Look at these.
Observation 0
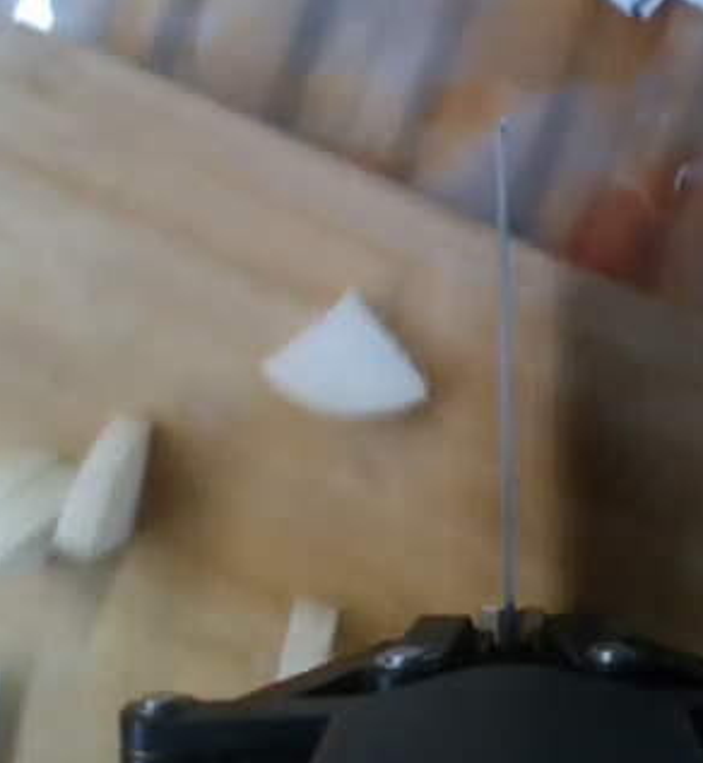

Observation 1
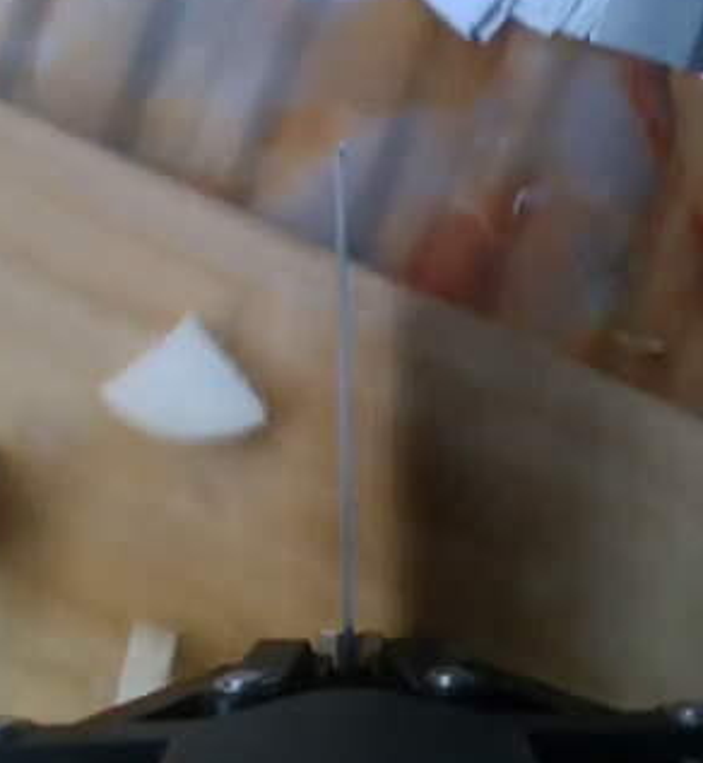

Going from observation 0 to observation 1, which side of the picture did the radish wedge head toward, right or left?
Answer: left
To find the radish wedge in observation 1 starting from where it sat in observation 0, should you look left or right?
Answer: left
